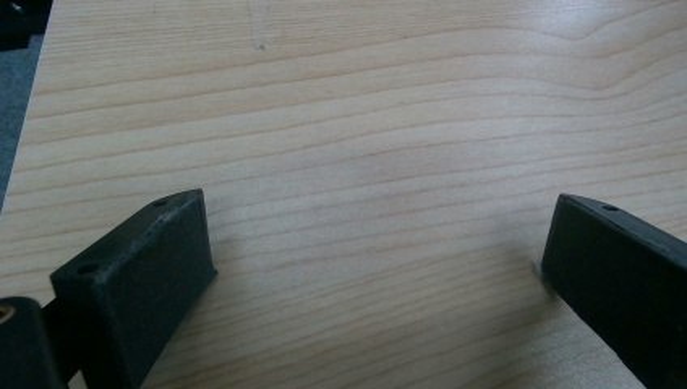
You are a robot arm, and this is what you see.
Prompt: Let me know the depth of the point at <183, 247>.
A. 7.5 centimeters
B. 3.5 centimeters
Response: A. 7.5 centimeters

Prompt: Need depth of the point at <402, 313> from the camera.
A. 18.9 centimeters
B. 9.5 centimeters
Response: B. 9.5 centimeters

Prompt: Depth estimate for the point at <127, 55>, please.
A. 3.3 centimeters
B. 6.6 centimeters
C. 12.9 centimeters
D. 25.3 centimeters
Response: C. 12.9 centimeters

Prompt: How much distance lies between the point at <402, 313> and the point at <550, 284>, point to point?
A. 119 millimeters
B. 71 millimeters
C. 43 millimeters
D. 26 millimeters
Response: C. 43 millimeters

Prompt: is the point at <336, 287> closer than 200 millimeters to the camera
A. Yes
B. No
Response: A. Yes

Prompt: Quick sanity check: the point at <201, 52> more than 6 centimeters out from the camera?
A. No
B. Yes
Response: B. Yes

